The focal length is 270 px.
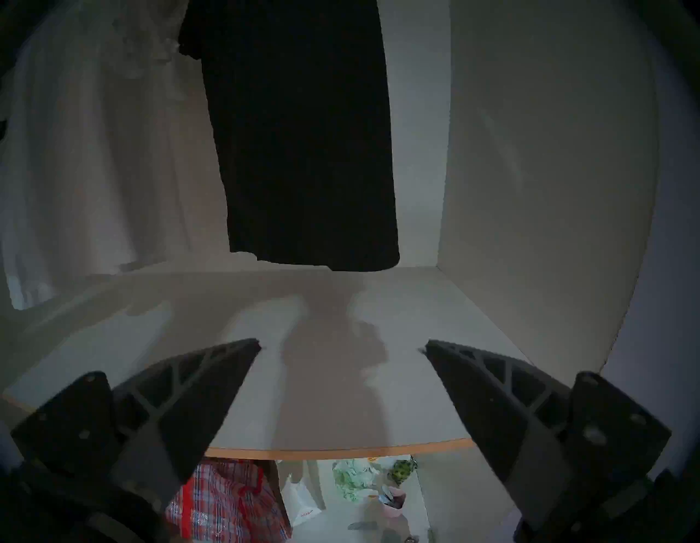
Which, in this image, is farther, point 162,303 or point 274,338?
point 162,303

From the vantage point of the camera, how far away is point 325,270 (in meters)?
0.759

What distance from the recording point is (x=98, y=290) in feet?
2.059

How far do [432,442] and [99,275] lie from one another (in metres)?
0.971

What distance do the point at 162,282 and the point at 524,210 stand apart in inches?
32.83

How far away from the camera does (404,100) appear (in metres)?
0.598

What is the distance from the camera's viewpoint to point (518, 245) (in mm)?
413

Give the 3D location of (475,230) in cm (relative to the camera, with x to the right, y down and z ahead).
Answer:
(27.5, -8.2, 54.5)

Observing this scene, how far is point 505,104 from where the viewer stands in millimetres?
408

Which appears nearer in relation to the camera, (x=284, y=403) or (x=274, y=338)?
(x=284, y=403)

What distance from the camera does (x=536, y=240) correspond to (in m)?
0.370

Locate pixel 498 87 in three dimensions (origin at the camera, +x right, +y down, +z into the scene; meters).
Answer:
(0.273, -0.324, 0.416)

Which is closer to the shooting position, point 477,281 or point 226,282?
point 477,281

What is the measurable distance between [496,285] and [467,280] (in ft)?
0.370

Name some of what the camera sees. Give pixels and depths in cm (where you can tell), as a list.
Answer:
- white pouch [301, 500]
- wood-edged shelf [340, 452]: 26.8 cm

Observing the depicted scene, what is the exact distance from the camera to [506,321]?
0.452 m

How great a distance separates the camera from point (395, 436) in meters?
0.281

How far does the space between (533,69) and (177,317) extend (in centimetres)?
76.6
